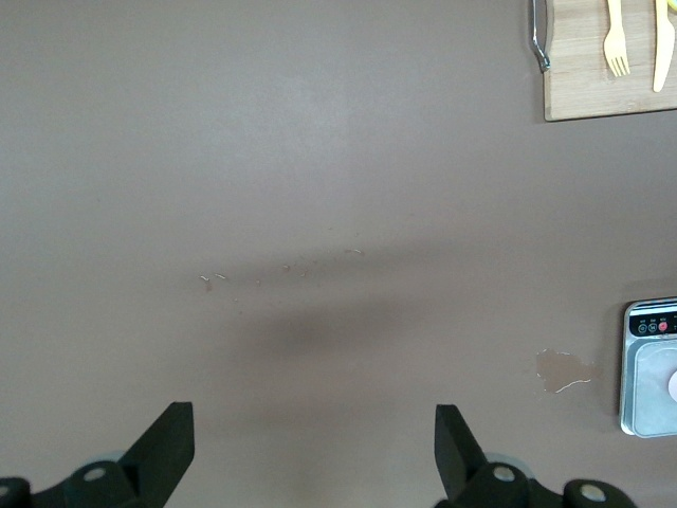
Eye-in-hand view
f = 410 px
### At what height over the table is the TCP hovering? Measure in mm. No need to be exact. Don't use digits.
three hundred eighty-two millimetres

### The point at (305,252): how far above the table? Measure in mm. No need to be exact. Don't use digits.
zero millimetres

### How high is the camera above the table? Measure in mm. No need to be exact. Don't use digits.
five hundred thirty-two millimetres

